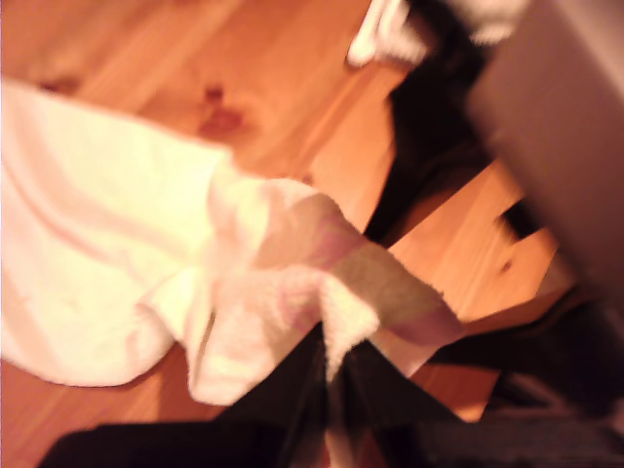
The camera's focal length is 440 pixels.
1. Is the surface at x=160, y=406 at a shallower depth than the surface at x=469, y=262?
Yes
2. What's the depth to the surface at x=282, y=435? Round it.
~7 cm
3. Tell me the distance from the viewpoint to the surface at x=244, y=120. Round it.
~38 cm
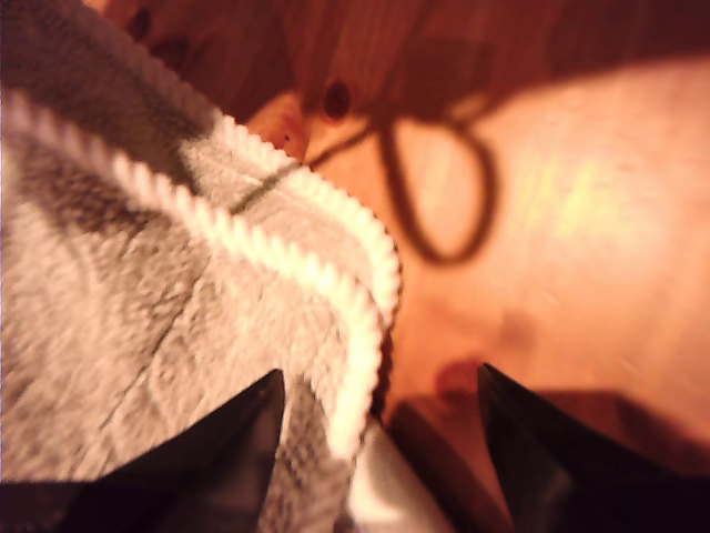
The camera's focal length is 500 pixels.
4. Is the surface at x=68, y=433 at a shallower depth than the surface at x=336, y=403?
No
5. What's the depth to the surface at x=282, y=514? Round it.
~14 cm
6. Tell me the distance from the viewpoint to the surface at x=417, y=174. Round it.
~15 cm
